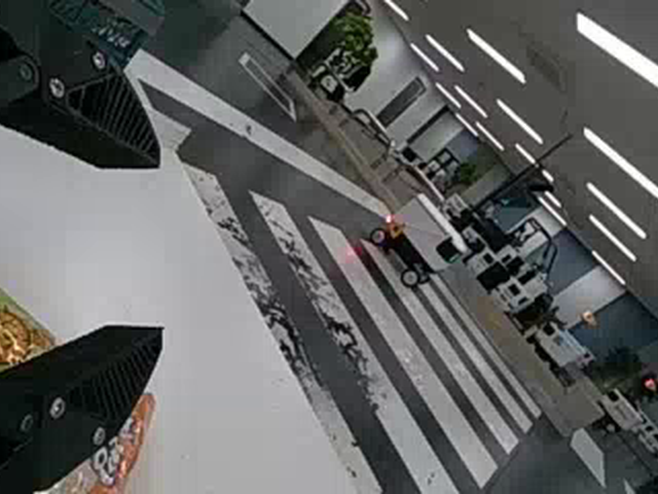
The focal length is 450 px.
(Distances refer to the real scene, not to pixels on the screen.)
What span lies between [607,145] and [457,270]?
2.99 m

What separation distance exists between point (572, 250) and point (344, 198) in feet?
36.74

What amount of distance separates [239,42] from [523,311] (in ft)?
25.01

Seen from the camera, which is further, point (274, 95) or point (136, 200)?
point (274, 95)

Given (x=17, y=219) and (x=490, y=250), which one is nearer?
(x=17, y=219)

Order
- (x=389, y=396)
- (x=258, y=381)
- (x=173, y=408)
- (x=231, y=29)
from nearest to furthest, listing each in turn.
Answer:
(x=173, y=408), (x=258, y=381), (x=389, y=396), (x=231, y=29)

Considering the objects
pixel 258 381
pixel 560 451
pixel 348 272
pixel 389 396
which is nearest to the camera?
pixel 258 381

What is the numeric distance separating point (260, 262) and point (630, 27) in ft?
10.79

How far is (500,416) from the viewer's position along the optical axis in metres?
4.04

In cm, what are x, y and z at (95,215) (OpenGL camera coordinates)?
(-26.0, 3.6, -48.6)

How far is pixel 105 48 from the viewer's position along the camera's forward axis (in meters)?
0.64

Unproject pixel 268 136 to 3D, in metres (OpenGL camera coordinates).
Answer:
(-0.613, 1.106, -4.461)

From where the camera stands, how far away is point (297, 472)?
0.46 metres

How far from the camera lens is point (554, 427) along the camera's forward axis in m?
5.54

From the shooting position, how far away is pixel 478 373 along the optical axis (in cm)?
445.3

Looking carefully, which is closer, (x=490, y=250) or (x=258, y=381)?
(x=258, y=381)

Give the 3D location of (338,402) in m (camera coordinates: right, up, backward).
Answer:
(0.041, -0.734, -2.114)

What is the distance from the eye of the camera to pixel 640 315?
1271.5 centimetres

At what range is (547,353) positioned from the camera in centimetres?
815.5

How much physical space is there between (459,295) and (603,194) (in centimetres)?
320.0

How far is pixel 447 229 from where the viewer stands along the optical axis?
4482mm

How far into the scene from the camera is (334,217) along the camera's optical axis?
14.141 ft

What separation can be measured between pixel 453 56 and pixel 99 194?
979.5 cm
